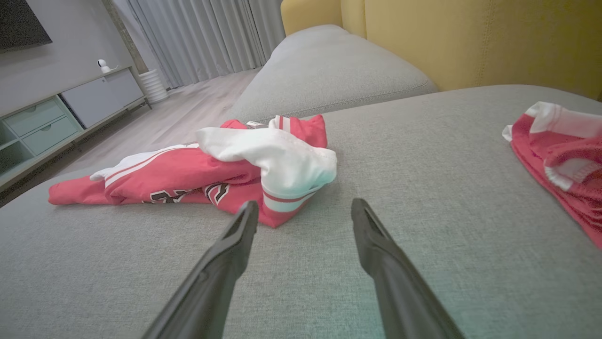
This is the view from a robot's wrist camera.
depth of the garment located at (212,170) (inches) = 8.3
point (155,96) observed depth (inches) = 114.2
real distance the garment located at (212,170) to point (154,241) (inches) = 3.4
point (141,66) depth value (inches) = 112.3
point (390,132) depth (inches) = 10.9
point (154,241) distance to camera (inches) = 8.3
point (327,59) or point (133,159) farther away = point (327,59)
